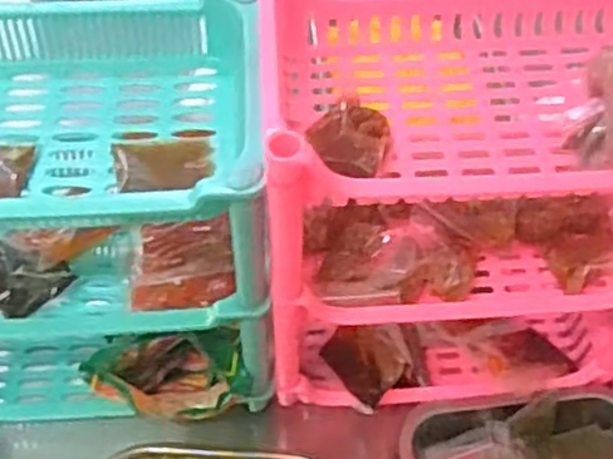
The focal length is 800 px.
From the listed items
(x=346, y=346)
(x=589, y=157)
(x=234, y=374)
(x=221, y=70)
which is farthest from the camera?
(x=346, y=346)

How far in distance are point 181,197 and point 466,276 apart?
0.860 feet

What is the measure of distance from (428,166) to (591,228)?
0.687ft

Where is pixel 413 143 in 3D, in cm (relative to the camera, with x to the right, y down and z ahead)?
(7.1, -5.7, 52.1)

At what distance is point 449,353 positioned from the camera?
2.522 feet

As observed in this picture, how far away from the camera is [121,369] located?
71.9 centimetres

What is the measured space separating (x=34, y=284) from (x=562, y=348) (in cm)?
47.9

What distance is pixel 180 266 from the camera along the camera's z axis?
2.139 ft

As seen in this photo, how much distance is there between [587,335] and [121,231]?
0.434 m

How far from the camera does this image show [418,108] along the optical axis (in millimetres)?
536

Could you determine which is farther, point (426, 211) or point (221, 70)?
point (426, 211)

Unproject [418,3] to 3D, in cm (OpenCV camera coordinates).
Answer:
(8.2, -16.5, 56.9)

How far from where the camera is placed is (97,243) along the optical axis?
668 mm

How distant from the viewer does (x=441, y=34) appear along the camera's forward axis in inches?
22.40

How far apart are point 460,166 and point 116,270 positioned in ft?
0.989

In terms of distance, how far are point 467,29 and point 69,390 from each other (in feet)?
1.557

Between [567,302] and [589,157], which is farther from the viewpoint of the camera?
[567,302]

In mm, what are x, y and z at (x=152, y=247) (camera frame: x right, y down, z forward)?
(-126, 14, 666)

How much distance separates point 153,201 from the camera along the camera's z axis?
1.556ft

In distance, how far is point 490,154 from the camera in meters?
0.519

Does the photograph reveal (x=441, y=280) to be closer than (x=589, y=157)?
No

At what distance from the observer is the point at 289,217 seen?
0.489 metres

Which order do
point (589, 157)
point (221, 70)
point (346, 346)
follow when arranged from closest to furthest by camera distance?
point (589, 157) → point (221, 70) → point (346, 346)
